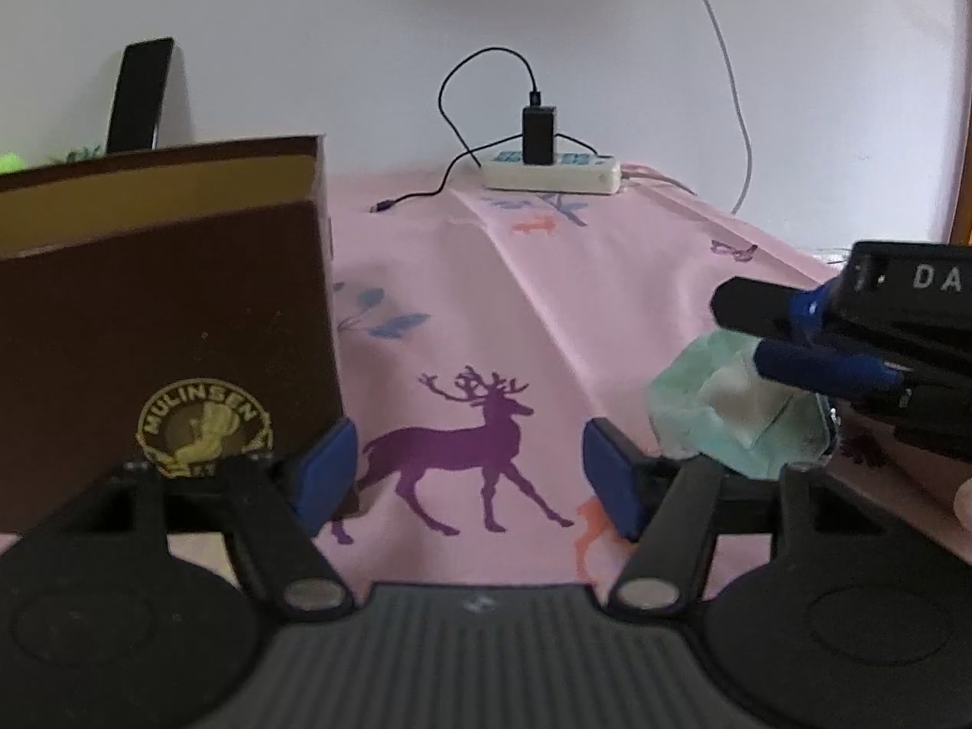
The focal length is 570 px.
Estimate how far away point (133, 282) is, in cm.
13.1
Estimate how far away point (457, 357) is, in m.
0.30
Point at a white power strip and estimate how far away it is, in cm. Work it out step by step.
Position in the image: (573, 173)
Endpoints: (482, 169), (620, 175)
Size in pixels = √((620 - 482)² + (175 - 169)²) = 138 px
Real size ≈ 16.6 cm
Distance from the camera = focal length × real size / size in pixels = 570 × 16.6 / 138 = 68.6 cm
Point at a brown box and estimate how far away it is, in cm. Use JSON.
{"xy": [144, 301], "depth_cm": 13.4}
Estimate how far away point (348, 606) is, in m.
0.06
